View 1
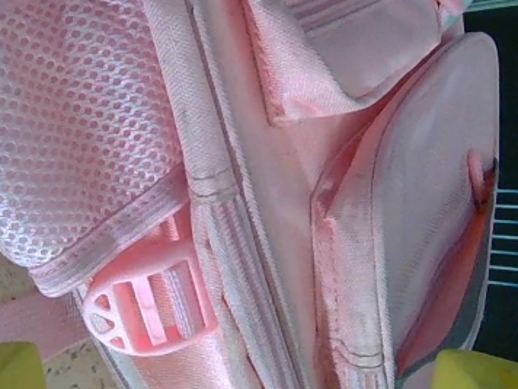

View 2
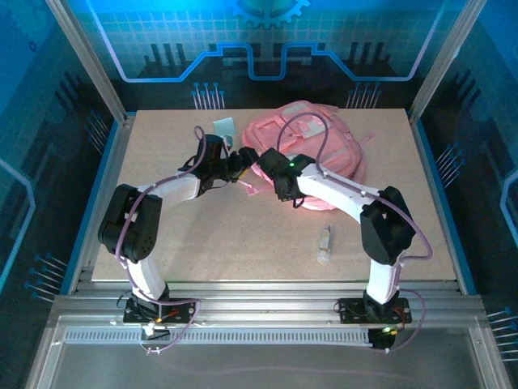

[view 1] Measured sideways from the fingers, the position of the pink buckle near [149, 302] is 0.025 m left.
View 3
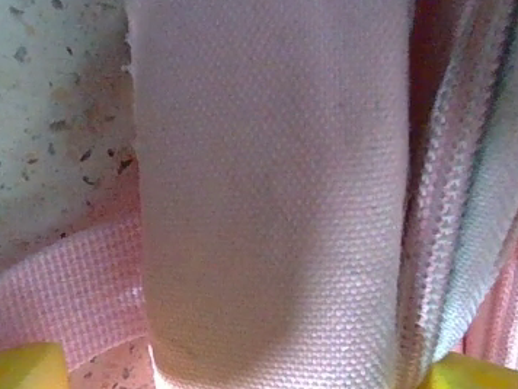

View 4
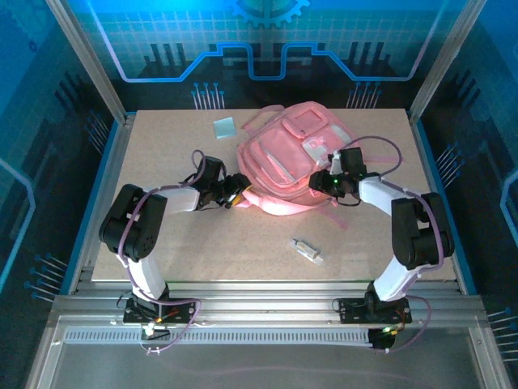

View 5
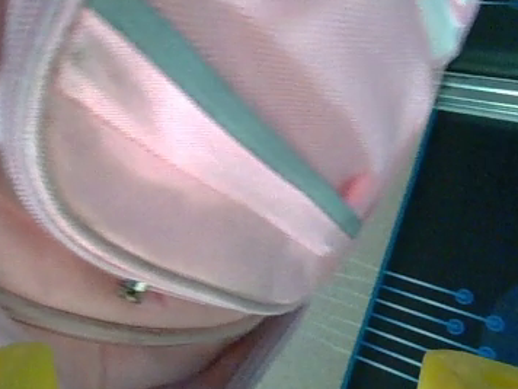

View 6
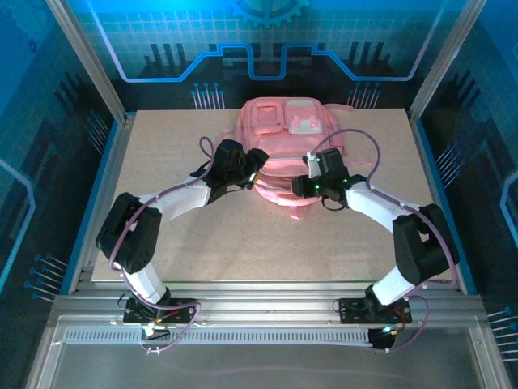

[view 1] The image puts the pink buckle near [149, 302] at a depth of 0.161 m.
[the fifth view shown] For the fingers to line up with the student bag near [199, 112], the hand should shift 0.010 m left.
